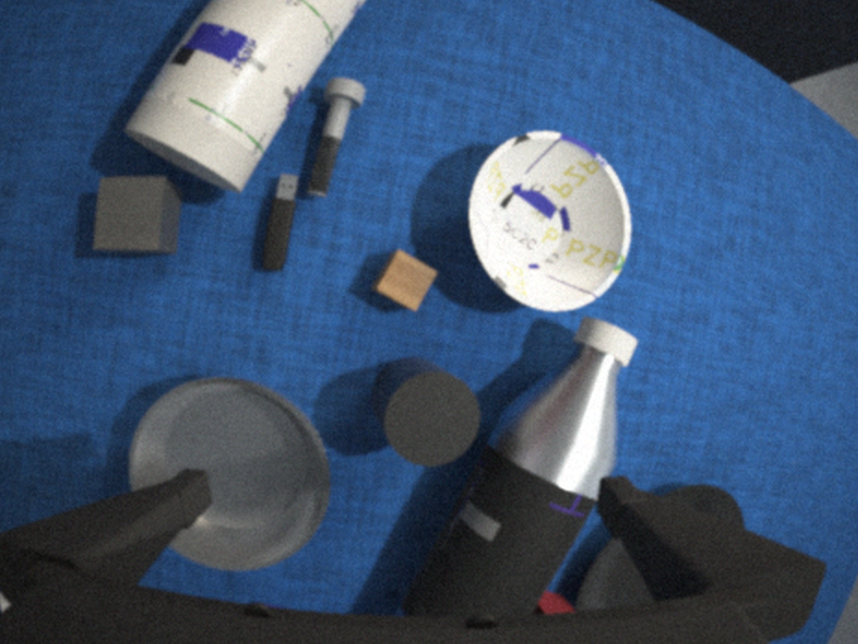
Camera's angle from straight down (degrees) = 14
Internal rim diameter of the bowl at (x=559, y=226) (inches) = 3
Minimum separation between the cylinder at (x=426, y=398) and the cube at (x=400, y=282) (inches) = 1
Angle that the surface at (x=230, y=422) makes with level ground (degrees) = 0
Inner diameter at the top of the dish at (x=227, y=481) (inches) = 3
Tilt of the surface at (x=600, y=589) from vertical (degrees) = 66
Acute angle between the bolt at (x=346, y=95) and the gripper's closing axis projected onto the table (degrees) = 77
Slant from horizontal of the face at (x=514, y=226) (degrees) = 0
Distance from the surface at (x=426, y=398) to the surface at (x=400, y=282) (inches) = 2
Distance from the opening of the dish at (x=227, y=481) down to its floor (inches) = 1
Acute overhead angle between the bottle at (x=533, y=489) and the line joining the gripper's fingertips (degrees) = 63
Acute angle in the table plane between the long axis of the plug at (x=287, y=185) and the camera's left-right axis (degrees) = 80
